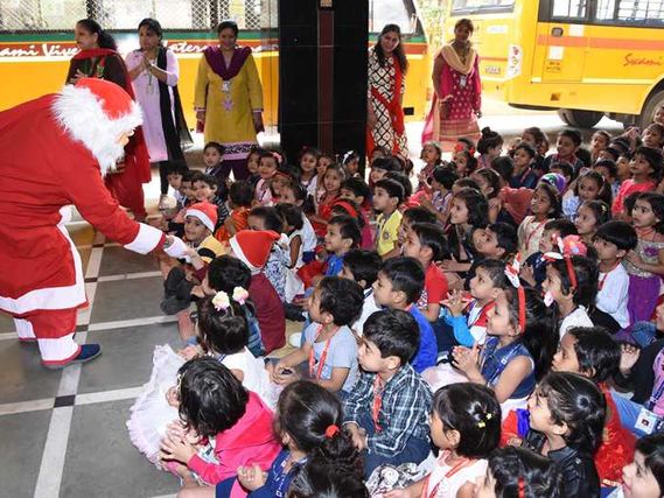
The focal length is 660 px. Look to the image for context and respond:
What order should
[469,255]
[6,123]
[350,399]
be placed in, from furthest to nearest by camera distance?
1. [469,255]
2. [6,123]
3. [350,399]

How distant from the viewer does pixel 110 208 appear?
318cm

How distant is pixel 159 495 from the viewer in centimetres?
257

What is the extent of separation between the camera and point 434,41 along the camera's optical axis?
11236 millimetres

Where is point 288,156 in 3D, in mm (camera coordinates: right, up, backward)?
(-420, 896, -6445)

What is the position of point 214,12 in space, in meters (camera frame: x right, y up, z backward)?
(-1.29, 2.59, -7.23)

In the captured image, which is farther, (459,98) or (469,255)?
(459,98)

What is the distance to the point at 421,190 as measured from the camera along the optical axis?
219 inches

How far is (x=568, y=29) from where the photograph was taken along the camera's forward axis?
28.0ft

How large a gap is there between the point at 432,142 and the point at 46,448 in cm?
418

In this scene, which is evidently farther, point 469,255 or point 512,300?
point 469,255

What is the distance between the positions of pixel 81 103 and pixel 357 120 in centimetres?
381

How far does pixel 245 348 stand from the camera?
278 centimetres

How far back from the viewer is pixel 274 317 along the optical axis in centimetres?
362

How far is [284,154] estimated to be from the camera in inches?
250

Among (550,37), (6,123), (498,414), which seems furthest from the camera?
(550,37)

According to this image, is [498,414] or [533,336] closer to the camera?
[498,414]

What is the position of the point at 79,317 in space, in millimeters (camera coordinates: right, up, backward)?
(-1581, -432, -4130)

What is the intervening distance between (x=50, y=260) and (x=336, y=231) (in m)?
1.57

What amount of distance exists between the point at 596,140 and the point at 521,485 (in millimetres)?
4904

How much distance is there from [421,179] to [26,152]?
3514mm

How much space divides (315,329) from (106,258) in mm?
2665

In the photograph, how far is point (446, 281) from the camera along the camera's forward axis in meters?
3.59
